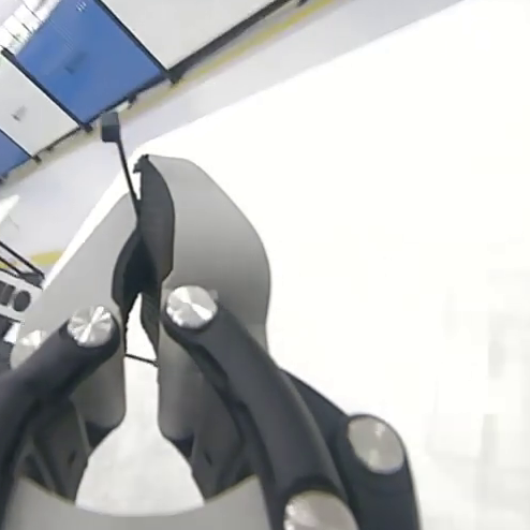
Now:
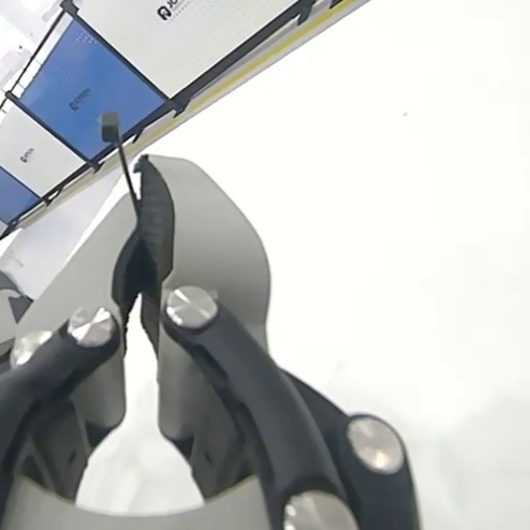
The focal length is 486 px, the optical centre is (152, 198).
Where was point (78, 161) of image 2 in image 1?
[71, 123]
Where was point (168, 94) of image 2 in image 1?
[165, 65]
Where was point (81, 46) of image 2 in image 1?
[80, 9]
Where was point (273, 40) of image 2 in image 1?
[272, 18]
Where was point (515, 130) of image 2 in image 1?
[425, 215]
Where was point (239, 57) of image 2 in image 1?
[236, 32]
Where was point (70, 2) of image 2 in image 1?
out of view
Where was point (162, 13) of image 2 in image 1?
out of view
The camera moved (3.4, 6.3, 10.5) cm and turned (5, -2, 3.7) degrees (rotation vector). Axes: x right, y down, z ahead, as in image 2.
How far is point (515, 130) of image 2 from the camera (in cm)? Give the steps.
Same point in image 1: (425, 215)
Lens distortion: small
Corrected for the turn = (425, 215) rotated by (-5, 2, -3.7) degrees = (451, 240)
Shift in y = 240 - 130 = 110 px
Pixels from centre = 240 - 198 = 42 px
Depth = (focal length · move down - pixels from centre · move ahead) / shift = (486 · 6.3 - 42 · 10.5) / 110 = (3061.8 - 441) / 110 = 2620.8 / 110 = 23.8 cm
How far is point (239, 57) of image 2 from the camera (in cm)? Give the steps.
Same point in image 1: (236, 32)
Lens distortion: small
Corrected for the turn = (236, 32) rotated by (-5, 2, -3.7) degrees = (242, 72)
Shift in y = 72 - 57 = 15 px
Pixels from centre = 72 - 198 = -126 px
Depth = (focal length · move down - pixels from centre · move ahead) / shift = (486 · 6.3 - (-126) · 10.5) / 15 = (3061.8 - (-1323)) / 15 = 4384.8 / 15 = 292.3 cm
